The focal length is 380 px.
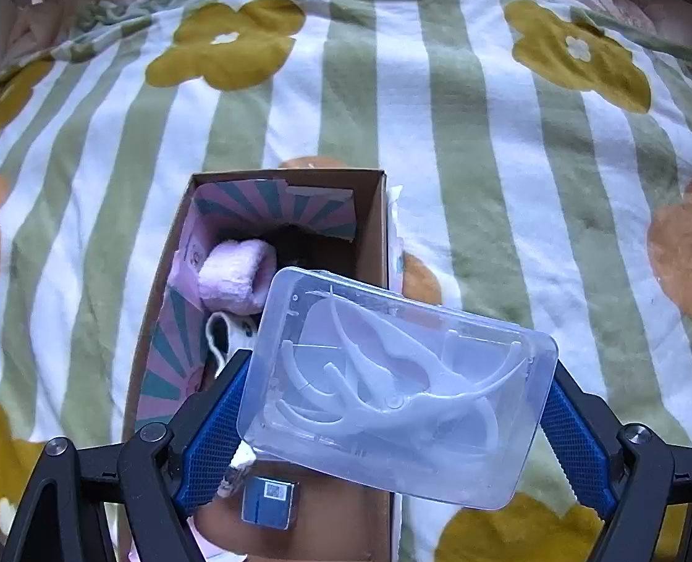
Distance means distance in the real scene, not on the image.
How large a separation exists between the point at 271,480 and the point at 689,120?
693mm

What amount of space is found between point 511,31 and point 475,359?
1.905ft

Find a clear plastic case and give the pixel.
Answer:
(402,383)

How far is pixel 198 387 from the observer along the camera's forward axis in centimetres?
30.1

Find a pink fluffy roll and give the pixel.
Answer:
(233, 278)

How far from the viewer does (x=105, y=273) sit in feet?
1.171

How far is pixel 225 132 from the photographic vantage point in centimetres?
41.6

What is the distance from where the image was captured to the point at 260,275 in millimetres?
317

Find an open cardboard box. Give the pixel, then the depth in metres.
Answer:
[372, 247], 0.281 metres

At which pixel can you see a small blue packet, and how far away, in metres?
[269,504], 0.235 metres

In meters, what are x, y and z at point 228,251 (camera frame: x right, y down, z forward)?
(-0.101, -0.024, 0.313)

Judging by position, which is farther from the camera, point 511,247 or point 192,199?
point 511,247

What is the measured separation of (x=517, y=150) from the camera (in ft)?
1.299

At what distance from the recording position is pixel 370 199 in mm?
308

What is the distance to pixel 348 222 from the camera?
33.7 cm

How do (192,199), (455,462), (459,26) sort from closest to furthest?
(455,462)
(192,199)
(459,26)

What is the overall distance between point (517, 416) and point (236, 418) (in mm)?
82

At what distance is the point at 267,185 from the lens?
302mm

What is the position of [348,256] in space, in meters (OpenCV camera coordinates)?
(0.003, -0.023, 0.356)

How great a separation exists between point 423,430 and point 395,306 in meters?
0.038

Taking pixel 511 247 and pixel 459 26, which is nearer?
pixel 511 247
